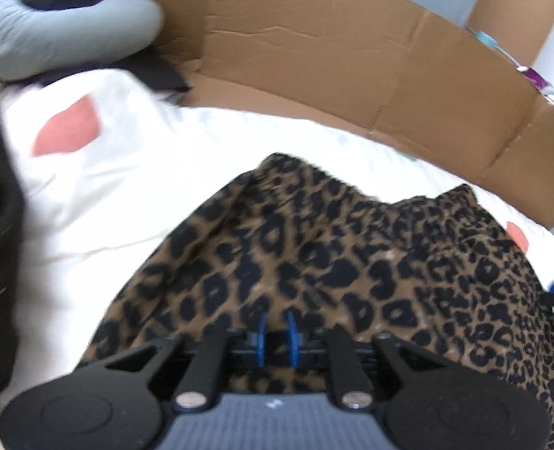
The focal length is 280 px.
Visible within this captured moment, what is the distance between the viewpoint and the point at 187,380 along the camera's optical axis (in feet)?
0.20

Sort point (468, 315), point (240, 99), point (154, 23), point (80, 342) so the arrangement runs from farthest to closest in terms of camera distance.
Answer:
1. point (240, 99)
2. point (154, 23)
3. point (468, 315)
4. point (80, 342)

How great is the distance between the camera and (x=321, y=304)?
0.543 ft

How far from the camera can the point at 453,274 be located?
202mm

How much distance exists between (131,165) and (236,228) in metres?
0.11

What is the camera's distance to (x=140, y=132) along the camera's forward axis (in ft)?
0.75

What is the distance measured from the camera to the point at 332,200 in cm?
21.8

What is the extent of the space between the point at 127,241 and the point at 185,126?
13.7 cm

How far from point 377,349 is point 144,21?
0.39 meters

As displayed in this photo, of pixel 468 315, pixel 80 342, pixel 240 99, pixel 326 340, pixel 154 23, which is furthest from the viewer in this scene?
pixel 240 99

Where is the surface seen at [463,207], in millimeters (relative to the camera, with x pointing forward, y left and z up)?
(262, -204, 23)

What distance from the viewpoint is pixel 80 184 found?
0.18 m

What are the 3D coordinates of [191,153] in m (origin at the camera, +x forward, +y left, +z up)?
(0.243, 0.077, 0.065)

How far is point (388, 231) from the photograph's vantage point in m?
0.21

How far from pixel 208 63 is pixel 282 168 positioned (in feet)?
0.94

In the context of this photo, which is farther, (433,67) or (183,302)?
(433,67)

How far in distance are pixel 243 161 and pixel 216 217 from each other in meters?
0.09

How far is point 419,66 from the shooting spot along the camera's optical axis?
0.30m

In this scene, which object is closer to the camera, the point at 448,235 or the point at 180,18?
the point at 448,235

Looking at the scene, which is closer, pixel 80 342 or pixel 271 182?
pixel 80 342

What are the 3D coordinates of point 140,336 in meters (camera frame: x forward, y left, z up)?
(0.140, 0.079, -0.063)

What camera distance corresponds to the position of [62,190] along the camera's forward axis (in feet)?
0.57

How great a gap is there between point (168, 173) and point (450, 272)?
0.25 meters
